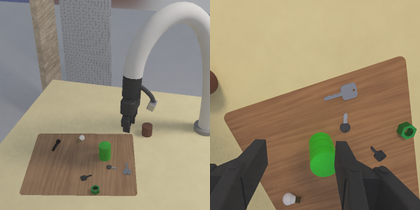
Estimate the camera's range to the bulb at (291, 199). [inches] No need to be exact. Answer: 11
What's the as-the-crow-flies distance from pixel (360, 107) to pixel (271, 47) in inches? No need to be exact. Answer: 7
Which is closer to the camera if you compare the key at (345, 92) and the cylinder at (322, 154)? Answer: cylinder
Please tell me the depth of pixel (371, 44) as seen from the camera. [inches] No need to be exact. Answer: 8
